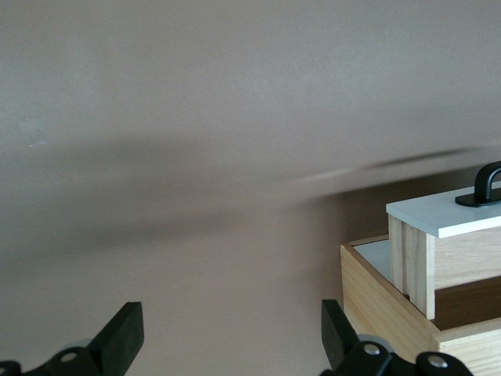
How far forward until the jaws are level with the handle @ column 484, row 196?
13.3 centimetres.
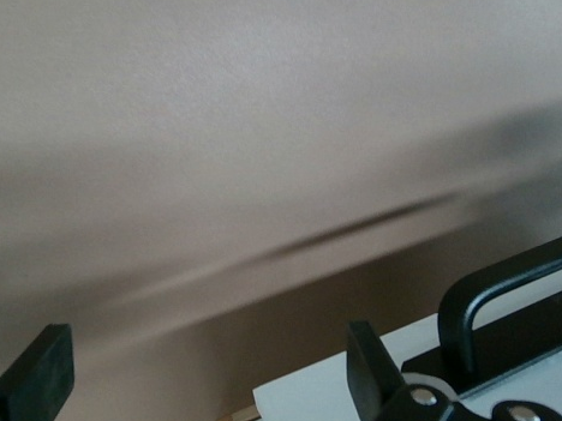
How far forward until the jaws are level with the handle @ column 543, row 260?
4.1 centimetres.
